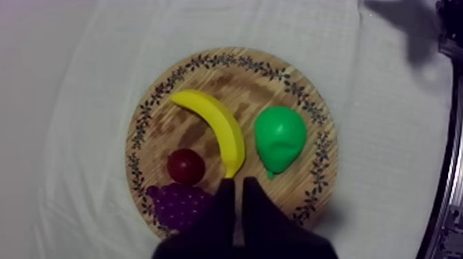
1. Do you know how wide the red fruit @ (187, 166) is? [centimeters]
About 5.5 cm
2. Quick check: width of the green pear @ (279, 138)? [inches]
About 2.7 in
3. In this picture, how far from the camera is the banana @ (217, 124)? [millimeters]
About 358 mm
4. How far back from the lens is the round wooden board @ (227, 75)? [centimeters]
About 39.9 cm
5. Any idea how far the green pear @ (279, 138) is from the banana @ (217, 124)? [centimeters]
About 8.9 cm
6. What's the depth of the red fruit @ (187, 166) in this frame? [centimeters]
About 35.7 cm
